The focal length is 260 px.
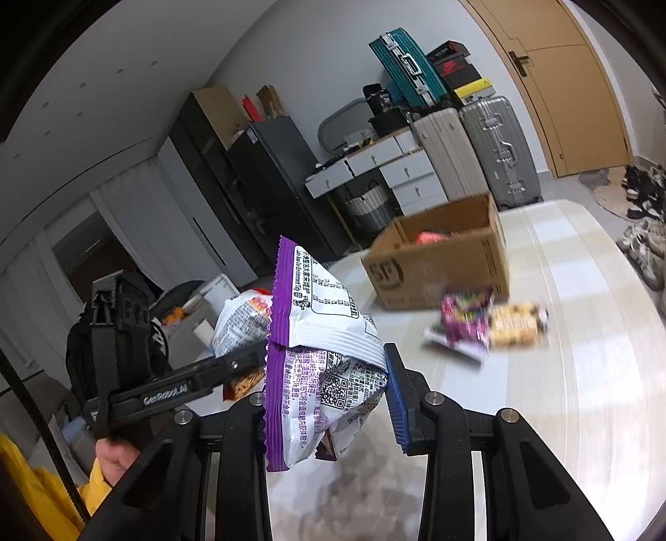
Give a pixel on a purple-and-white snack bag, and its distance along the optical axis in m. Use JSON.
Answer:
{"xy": [316, 353], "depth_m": 0.086}

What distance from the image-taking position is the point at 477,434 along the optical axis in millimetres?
62

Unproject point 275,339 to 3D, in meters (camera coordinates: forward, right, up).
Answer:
(0.079, -0.022, -0.016)

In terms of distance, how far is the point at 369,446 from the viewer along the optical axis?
0.828 feet

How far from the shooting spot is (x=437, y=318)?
1.237 feet

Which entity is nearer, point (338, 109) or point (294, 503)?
point (294, 503)

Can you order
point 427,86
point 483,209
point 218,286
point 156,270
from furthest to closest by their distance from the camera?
point 156,270 > point 427,86 > point 218,286 > point 483,209

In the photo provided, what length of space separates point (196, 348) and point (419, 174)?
184.7cm

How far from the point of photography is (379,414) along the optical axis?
11.29 inches

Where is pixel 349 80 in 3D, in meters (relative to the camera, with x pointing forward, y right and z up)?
(2.005, 0.050, 2.165)

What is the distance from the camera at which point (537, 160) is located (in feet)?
5.296

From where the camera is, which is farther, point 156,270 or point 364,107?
point 156,270

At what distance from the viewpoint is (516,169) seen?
1.295m

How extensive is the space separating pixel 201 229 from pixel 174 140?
1.468 meters

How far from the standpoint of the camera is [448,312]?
0.309 metres

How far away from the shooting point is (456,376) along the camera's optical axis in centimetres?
27.5

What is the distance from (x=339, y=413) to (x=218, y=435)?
0.150 ft

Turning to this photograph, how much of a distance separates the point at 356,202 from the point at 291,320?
2.112 meters
